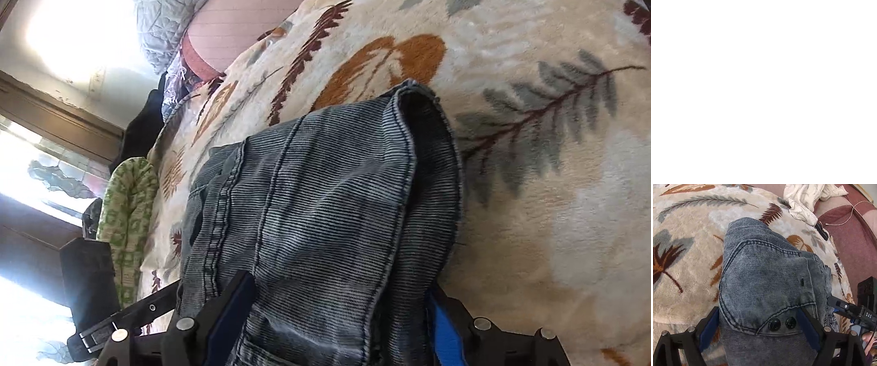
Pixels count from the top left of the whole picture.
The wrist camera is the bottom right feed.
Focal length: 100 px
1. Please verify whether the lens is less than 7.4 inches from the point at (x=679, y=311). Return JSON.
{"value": true}
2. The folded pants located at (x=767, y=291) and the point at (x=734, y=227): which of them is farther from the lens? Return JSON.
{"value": "point at (x=734, y=227)"}
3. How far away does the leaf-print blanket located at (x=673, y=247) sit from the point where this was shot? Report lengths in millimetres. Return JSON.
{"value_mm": 105}
